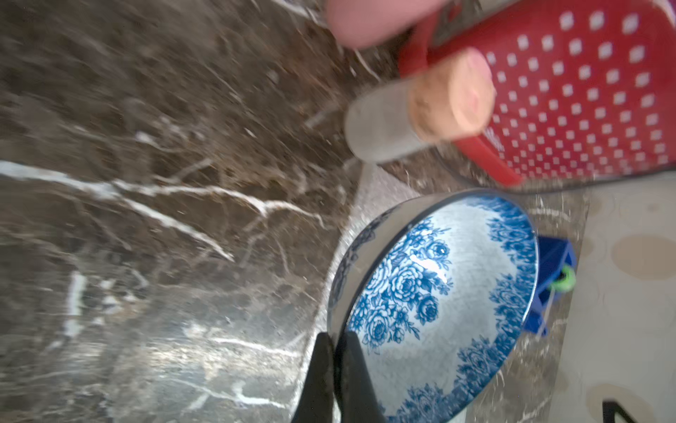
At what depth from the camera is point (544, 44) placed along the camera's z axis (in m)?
0.17

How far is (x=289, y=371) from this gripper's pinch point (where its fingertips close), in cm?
16.3

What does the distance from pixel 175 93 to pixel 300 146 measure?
0.318 ft

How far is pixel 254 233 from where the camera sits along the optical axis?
200 millimetres

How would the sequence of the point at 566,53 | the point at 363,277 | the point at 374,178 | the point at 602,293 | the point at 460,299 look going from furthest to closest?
the point at 602,293 → the point at 374,178 → the point at 566,53 → the point at 460,299 → the point at 363,277

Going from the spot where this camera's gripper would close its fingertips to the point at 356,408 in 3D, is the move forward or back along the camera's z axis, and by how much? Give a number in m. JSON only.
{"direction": "back", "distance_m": 0.034}

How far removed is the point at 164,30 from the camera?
16.2 cm

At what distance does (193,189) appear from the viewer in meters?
0.18

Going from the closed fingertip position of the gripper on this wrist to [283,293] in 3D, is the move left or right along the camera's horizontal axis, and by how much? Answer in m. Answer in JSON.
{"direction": "left", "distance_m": 0.047}

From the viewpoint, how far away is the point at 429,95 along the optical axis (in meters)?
0.15

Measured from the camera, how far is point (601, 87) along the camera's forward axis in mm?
178

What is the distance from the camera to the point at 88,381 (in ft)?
0.51

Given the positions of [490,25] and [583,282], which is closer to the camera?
[490,25]

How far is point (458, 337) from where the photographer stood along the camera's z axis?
0.472ft

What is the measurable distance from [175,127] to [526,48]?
0.860ft

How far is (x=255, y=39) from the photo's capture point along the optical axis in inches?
7.49

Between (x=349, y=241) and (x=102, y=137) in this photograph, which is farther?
(x=349, y=241)

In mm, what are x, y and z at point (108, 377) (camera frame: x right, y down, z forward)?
(-153, 105, 159)

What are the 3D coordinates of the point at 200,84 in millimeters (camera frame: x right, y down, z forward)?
(-99, -87, 174)

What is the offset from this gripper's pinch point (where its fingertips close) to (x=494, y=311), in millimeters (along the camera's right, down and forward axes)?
(92, 4, 41)

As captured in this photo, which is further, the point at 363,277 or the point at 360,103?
the point at 360,103

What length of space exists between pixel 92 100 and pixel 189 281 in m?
0.12

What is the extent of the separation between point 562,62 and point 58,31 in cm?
33.0

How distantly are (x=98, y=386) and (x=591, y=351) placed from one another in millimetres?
926

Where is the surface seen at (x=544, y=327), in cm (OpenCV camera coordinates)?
(31.0, 16.0, 34.9)

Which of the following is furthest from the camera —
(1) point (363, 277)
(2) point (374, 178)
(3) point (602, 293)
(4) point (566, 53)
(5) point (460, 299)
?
(3) point (602, 293)

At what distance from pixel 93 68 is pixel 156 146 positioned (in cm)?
5.1
